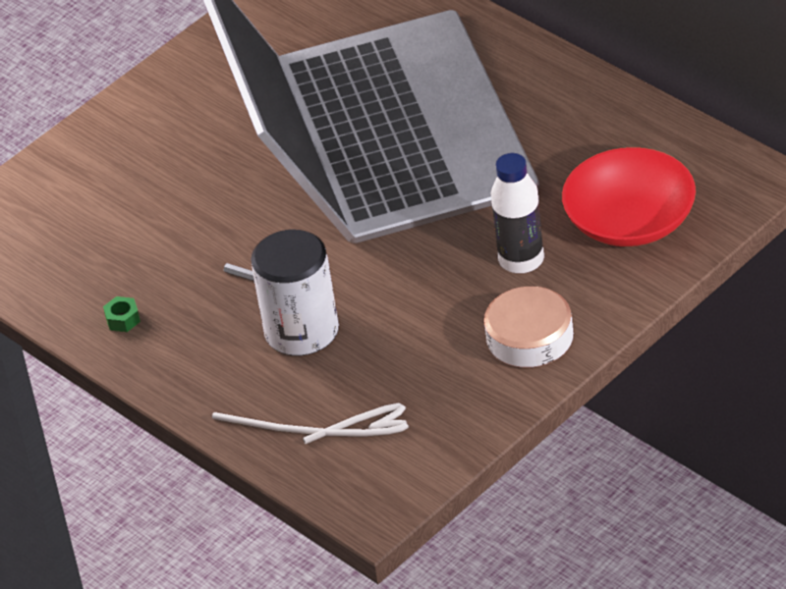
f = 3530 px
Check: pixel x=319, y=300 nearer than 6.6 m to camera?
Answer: yes
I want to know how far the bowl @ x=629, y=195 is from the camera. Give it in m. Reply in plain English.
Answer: Somewhere near 3.60 m.
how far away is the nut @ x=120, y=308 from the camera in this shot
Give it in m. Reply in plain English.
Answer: That's 3.55 m.
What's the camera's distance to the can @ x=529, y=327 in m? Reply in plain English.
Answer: Roughly 3.43 m.
